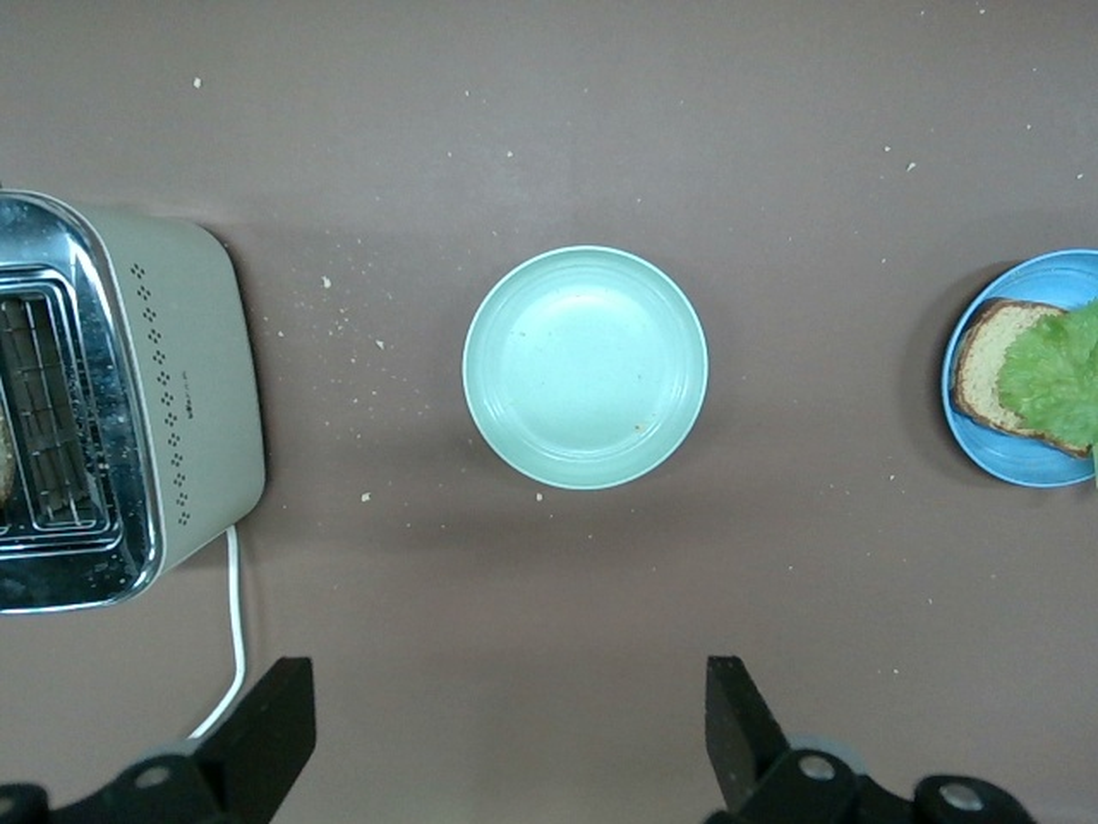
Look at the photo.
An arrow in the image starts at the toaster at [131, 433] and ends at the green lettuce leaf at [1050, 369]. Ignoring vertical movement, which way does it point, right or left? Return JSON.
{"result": "right"}
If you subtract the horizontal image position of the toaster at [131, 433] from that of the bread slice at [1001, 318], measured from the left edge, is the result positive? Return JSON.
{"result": "yes"}
